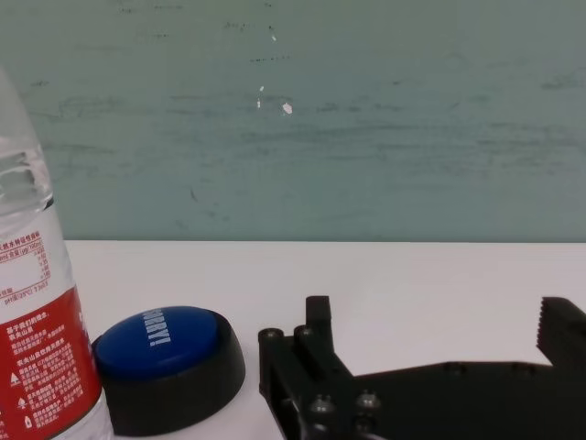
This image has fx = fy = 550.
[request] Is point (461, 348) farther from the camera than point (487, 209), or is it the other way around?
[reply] point (487, 209)
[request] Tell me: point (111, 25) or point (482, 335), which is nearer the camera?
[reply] point (482, 335)
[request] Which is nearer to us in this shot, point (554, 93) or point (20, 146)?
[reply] point (20, 146)
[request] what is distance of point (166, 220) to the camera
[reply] 0.556 metres
